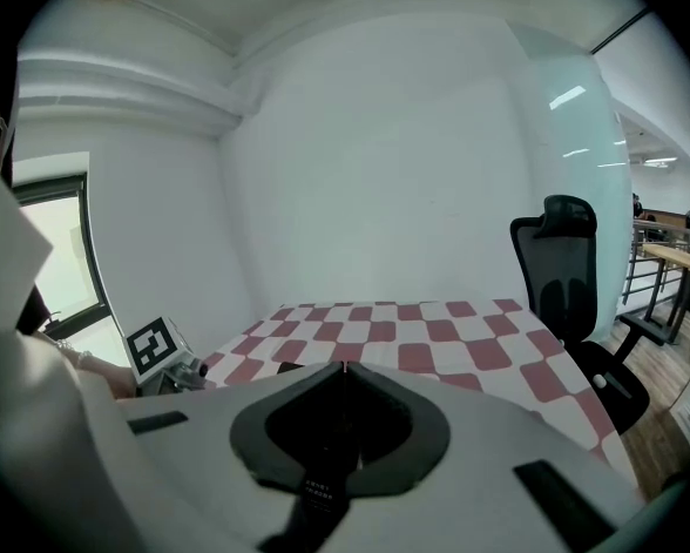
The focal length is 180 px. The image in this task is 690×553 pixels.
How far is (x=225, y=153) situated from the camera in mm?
1145

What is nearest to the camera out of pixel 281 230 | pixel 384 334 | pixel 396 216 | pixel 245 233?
pixel 384 334

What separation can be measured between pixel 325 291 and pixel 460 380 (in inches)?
43.16

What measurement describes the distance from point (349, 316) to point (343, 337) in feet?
0.320

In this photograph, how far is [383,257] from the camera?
105.3 centimetres

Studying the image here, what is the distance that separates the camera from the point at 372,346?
36.3 centimetres

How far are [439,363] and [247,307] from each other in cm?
169.4

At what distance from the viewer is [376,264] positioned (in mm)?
1084

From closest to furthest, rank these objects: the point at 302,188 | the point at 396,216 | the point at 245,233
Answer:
the point at 396,216 → the point at 302,188 → the point at 245,233

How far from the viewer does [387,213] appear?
95.4 cm

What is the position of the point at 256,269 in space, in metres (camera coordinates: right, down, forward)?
(-0.763, -0.059, 1.438)

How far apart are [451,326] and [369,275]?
2.524 feet

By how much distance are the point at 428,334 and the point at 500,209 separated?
0.897 m

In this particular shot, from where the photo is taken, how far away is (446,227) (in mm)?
876

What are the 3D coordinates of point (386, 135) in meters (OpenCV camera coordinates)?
(0.226, -0.766, 0.800)

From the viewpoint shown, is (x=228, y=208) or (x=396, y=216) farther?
(x=228, y=208)

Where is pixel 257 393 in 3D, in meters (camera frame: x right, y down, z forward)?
(-0.037, 0.049, 0.063)

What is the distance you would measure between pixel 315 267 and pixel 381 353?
0.966 m

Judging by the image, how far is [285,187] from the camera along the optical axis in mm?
1089

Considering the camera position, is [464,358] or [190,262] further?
[190,262]

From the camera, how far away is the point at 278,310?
2.034ft

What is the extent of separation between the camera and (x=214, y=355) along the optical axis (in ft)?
1.293
